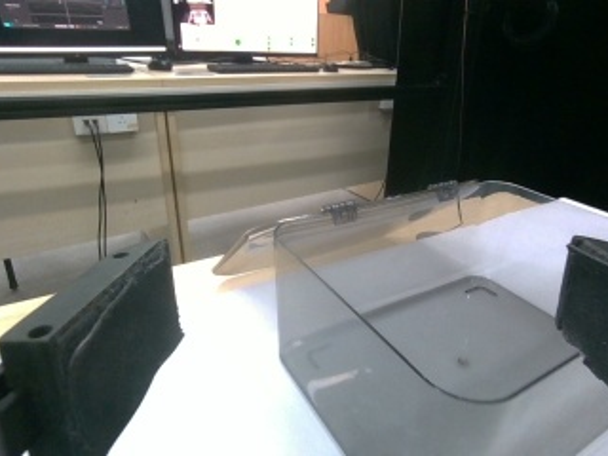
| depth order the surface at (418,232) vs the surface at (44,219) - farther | surface at (44,219) |
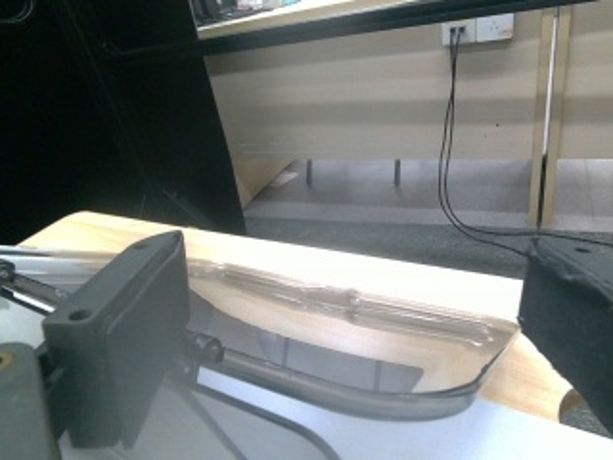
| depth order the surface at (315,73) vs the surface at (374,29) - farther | surface at (315,73) |
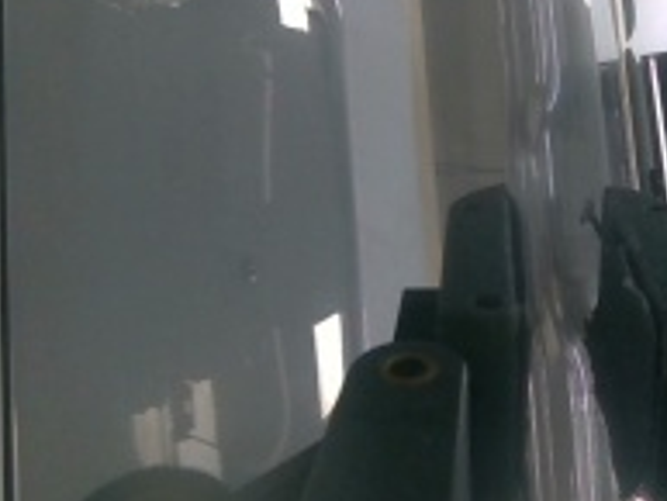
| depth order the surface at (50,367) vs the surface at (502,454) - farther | surface at (50,367) |
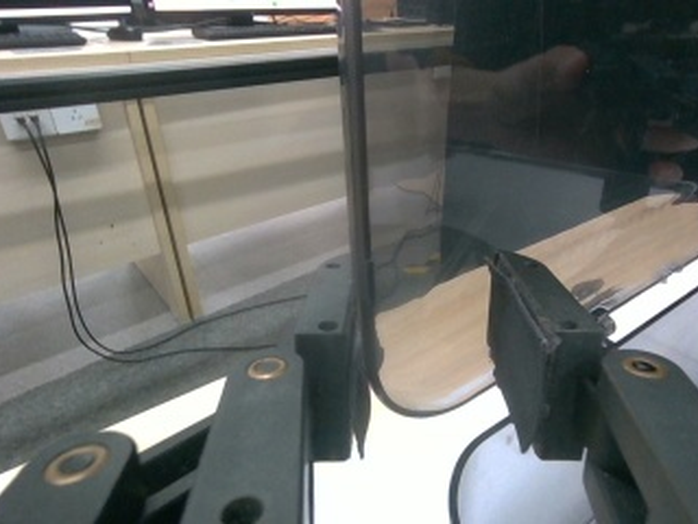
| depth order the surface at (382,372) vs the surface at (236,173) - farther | surface at (236,173) |
